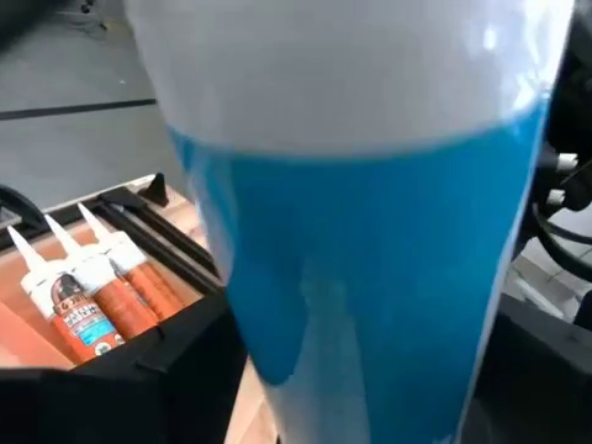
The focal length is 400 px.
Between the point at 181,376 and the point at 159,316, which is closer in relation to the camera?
the point at 181,376

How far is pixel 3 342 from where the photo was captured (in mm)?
463

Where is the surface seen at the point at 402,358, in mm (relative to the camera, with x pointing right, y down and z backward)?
(18, 23, -66)

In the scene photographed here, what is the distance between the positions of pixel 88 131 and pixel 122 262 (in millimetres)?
2239

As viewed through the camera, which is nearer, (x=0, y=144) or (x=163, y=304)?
(x=163, y=304)

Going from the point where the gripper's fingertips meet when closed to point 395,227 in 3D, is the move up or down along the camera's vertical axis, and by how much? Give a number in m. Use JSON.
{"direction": "up", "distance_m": 0.019}

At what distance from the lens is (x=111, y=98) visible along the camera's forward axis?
2817mm

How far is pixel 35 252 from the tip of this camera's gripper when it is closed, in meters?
0.494

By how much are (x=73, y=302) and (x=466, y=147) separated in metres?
0.499

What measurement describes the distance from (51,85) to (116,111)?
39.2 cm

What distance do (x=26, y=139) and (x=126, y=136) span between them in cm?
59.7

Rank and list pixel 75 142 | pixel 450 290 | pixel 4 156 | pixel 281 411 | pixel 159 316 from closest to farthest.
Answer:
1. pixel 450 290
2. pixel 281 411
3. pixel 159 316
4. pixel 4 156
5. pixel 75 142

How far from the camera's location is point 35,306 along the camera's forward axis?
455 millimetres

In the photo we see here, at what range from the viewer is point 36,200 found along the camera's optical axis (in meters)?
1.825

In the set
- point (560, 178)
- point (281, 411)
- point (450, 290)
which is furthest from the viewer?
point (560, 178)

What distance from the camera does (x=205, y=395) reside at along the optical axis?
7.6 centimetres

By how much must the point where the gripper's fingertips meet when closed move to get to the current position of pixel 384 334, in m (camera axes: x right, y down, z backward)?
(-0.002, -0.002, 0.046)

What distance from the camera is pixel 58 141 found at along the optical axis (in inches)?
87.55

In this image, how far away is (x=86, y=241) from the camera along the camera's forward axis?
0.606 metres

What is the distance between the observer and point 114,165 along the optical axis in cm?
230.2

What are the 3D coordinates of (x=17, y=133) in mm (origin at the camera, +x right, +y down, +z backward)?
(-1421, -451, -2104)

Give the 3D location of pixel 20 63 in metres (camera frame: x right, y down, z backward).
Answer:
(-1.740, -1.002, -2.600)

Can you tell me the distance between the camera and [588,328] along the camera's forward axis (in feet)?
0.437

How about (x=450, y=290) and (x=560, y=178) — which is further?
(x=560, y=178)

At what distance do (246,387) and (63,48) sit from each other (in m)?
3.311

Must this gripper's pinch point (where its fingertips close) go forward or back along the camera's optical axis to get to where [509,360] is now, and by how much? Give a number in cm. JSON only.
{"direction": "back", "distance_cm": 3.5}
